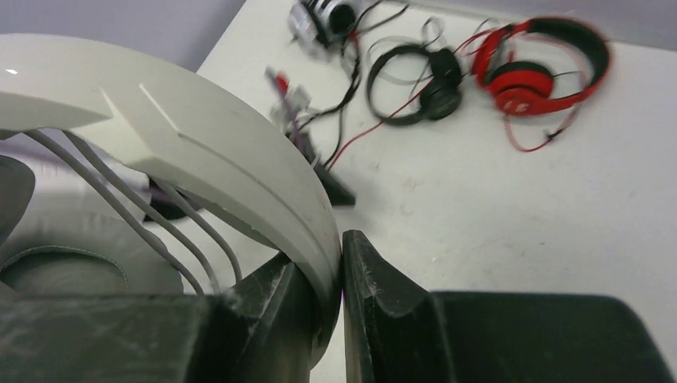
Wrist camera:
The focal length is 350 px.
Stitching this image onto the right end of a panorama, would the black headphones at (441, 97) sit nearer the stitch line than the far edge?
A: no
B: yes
A
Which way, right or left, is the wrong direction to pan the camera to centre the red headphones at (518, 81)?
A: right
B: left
B
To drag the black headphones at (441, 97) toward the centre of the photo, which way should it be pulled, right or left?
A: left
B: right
A
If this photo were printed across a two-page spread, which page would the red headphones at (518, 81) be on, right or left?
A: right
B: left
A
